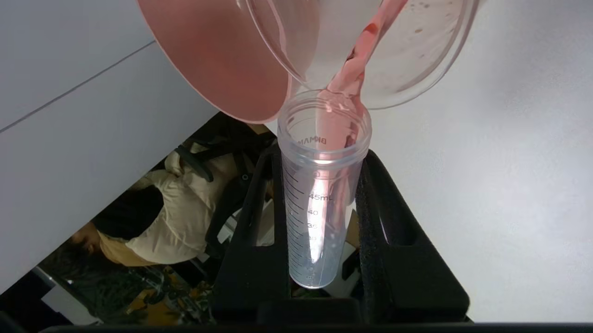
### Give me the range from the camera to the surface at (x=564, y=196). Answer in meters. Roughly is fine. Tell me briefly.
The range from the camera to the surface at (x=564, y=196) is 0.20m.

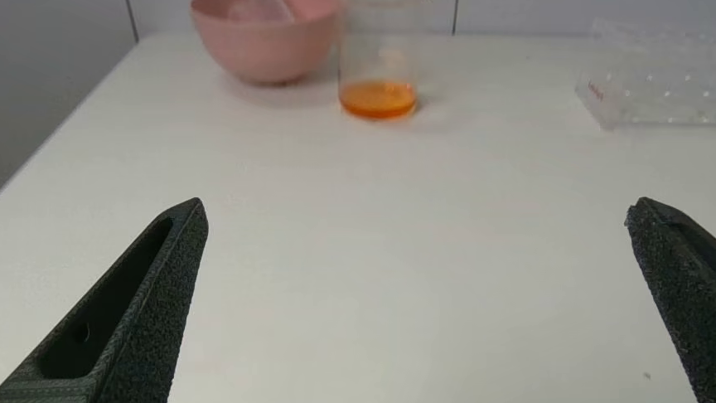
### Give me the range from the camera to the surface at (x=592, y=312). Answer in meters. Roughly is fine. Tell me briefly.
The range from the camera to the surface at (x=592, y=312) is 0.31m.

